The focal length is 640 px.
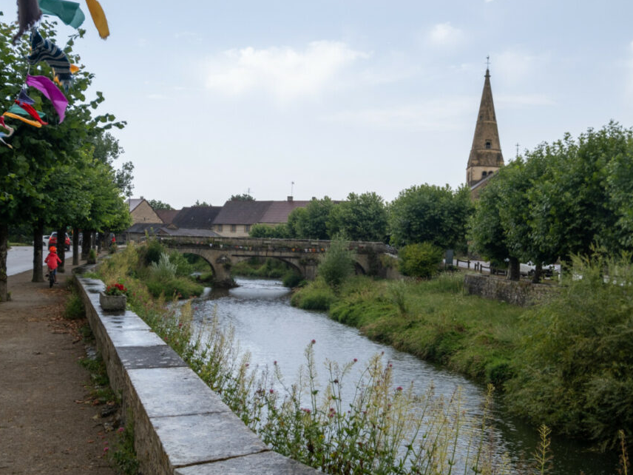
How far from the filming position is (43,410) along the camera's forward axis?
6.44 metres

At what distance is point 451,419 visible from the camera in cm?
1053

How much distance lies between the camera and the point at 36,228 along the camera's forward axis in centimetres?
2117

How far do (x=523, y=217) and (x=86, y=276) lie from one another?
15744 millimetres

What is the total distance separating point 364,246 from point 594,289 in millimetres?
32579

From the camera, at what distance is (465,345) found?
63.3ft

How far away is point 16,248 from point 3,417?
1874 inches

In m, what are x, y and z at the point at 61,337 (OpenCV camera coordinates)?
(-4.23, 1.65, 10.80)

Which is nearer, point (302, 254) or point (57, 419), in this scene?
point (57, 419)

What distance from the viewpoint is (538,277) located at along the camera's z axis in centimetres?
2570

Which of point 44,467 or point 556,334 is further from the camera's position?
point 556,334

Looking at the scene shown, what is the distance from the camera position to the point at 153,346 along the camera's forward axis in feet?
21.4

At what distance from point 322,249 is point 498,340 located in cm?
2816

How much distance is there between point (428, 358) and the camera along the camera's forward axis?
20121 millimetres

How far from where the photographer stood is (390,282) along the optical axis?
3451 centimetres

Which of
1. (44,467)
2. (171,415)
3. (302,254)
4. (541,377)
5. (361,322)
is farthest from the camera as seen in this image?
(302,254)

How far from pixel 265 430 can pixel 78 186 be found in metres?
13.6

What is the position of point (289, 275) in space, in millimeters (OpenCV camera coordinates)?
(-2013, 2859, 48254)

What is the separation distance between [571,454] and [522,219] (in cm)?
1435

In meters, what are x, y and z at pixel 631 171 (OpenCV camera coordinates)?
(9.15, -1.92, 18.30)

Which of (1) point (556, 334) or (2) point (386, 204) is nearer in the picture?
(1) point (556, 334)

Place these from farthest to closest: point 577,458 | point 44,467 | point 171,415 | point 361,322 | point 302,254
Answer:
point 302,254, point 361,322, point 577,458, point 44,467, point 171,415

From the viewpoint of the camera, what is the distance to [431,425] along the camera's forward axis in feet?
20.1
